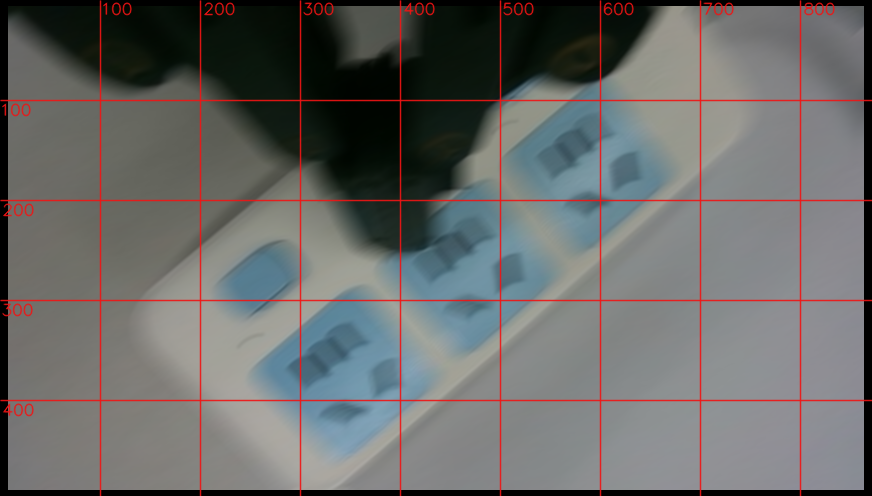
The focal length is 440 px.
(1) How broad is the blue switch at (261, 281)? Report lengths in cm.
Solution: 1.2 cm.
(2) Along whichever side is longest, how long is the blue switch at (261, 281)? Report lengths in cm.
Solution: 1.8 cm.
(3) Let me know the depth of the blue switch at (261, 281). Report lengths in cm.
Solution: 10.8 cm.
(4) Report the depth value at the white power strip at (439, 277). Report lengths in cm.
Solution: 11.4 cm.
